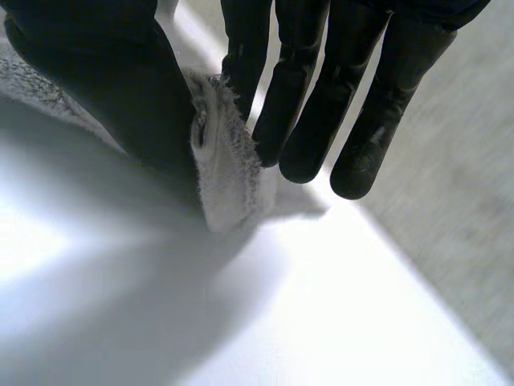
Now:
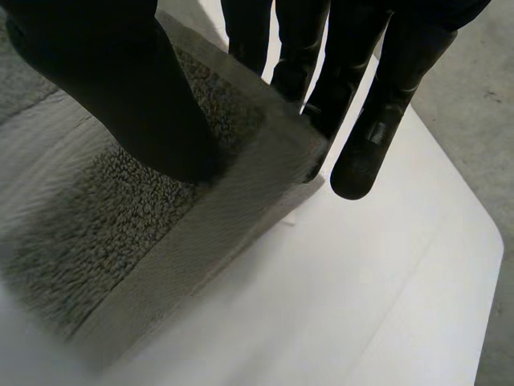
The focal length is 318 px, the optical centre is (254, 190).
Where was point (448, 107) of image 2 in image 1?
[430, 246]
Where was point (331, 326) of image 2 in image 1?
out of view
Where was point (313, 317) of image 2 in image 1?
out of view
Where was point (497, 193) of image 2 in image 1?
[502, 343]
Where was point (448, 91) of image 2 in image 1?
[427, 229]
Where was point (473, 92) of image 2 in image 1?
[453, 231]
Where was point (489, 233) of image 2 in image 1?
out of view
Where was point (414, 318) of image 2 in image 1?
out of view
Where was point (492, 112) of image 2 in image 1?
[477, 253]
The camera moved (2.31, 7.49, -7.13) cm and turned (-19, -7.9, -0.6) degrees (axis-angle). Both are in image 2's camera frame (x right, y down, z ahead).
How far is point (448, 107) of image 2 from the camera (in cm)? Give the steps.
Same point in image 1: (430, 246)
Lens distortion: small
Corrected for the turn = (430, 246) rotated by (19, 7.9, 0.6) degrees = (492, 142)
Shift in x = 492 − 448 = 44 px
Pixels from centre = 492 − 254 = 238 px
Depth = (focal length × move right − pixels from centre × move ahead) / shift = (318 × 2.31 − 238 × (-7.13)) / 44 = (734.58 − (-1696.94)) / 44 = 2431.52 / 44 = 55.3 cm
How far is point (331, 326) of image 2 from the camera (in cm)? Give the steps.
Same point in image 1: out of view, so can't triangulate
Depth ≈ 25.8 cm
